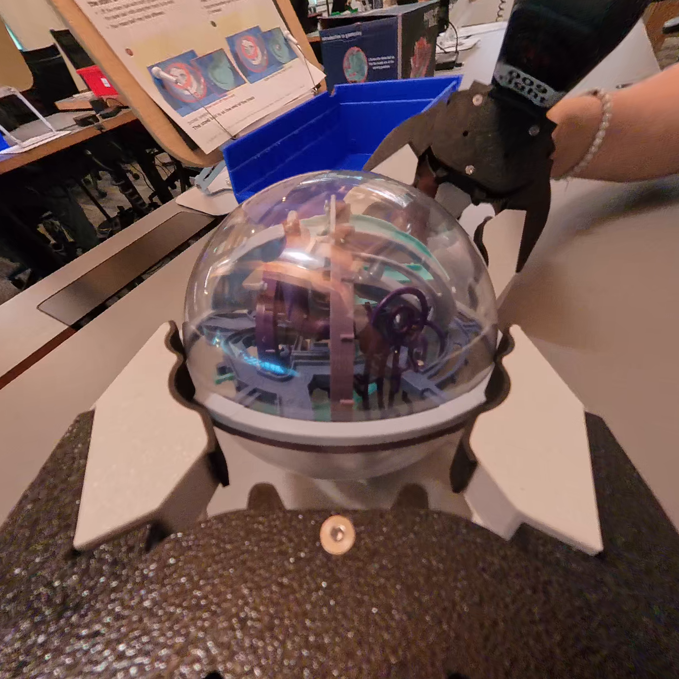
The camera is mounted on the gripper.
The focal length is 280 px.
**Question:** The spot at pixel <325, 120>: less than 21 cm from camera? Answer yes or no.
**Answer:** No.

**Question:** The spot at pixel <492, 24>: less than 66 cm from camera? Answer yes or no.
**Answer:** No.

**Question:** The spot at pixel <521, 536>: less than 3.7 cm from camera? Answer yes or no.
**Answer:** No.

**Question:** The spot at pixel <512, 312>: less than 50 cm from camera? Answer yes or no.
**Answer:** Yes.

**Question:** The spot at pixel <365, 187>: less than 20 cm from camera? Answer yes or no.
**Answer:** Yes.

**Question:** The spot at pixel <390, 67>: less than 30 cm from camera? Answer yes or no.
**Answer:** No.

